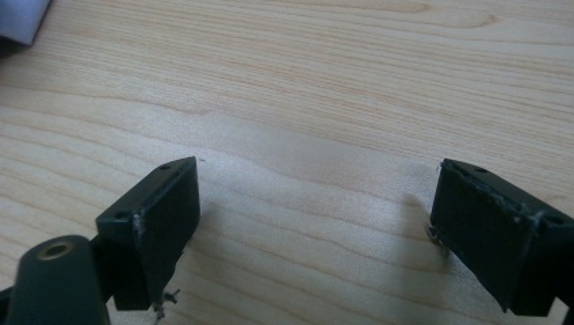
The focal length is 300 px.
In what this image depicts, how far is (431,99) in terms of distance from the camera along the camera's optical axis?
0.414ft

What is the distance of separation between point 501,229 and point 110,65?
0.159 metres

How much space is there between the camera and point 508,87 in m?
0.129

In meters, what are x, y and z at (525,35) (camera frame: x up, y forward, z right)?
(0.063, 0.145, 0.119)

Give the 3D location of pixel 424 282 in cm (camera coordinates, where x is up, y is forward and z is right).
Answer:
(-3.8, 9.2, 4.3)

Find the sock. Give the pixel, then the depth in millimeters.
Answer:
[23, 16], 137 millimeters

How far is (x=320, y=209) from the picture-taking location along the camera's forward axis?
0.338 ft

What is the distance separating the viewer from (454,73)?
0.436 ft

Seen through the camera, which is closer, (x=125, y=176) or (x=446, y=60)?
(x=125, y=176)

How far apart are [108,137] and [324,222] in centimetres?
9.1

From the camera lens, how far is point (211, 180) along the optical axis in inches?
4.26

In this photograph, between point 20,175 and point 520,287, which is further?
point 20,175

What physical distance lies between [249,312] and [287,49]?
0.369ft

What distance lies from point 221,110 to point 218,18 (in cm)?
6.0

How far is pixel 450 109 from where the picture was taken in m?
0.124

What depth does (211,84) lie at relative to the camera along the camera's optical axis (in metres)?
0.130

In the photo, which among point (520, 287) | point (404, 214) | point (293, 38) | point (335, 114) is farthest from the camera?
point (293, 38)

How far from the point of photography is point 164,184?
72 millimetres
